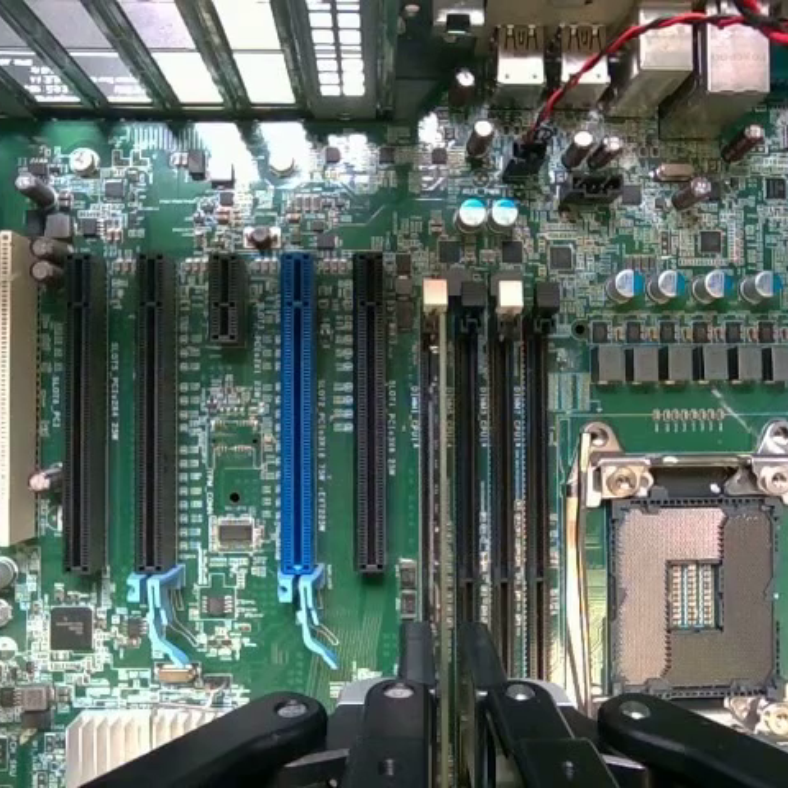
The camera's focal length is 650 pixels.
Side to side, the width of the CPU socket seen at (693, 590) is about 1.9 in.
